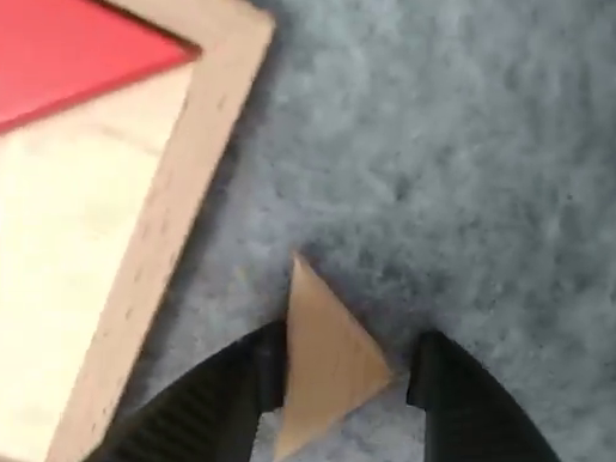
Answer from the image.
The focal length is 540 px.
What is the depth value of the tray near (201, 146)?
9.8cm.
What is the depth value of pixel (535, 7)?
10.1cm.
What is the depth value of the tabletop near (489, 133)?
10.7cm.
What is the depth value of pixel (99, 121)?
10.2cm.
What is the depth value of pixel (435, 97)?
10.4cm.
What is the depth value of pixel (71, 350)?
11.3cm.
